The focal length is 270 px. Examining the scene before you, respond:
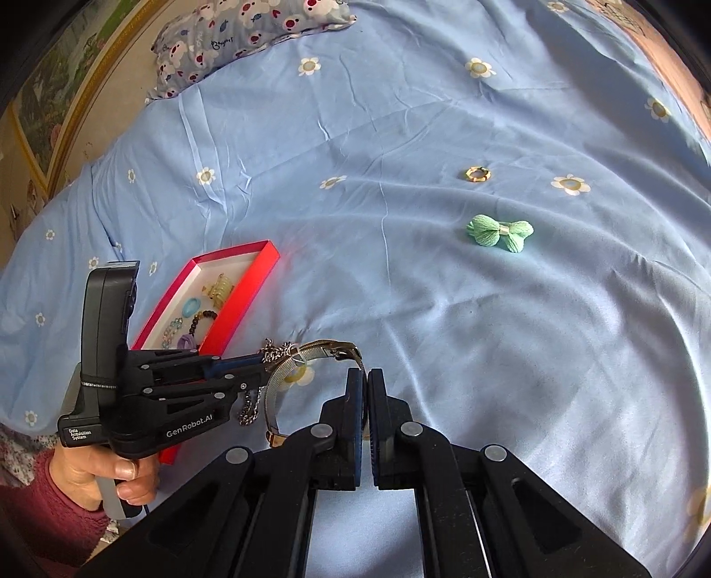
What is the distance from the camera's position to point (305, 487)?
0.186 feet

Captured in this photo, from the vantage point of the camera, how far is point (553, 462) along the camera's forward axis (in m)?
0.089

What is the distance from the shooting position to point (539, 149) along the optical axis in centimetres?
26.6

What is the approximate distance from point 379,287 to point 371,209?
0.117 metres

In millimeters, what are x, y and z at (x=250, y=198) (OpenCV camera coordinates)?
(-227, -218, 498)

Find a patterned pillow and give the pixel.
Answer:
(249, 30)

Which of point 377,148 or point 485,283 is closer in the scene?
point 485,283

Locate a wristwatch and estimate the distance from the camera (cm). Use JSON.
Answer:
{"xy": [307, 355], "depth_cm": 14.2}

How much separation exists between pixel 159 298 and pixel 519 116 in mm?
748

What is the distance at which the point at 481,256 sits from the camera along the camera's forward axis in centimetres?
18.9

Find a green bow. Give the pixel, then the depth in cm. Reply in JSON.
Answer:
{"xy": [499, 230], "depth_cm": 17.2}

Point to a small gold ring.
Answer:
(477,174)

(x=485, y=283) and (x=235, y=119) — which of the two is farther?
(x=235, y=119)

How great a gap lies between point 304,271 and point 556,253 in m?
0.238

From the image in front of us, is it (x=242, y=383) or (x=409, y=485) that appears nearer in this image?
(x=409, y=485)

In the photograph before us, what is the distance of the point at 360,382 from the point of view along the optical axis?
4.31 inches

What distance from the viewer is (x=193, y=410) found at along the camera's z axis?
12.7 centimetres

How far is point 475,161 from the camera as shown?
0.291 metres

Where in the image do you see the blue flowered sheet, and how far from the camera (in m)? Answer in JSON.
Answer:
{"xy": [444, 311], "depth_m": 0.183}

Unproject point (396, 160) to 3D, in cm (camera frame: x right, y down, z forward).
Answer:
(5.1, -20.9, 35.4)

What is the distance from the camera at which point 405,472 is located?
2.63 inches

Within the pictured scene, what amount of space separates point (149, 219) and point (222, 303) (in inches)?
21.91
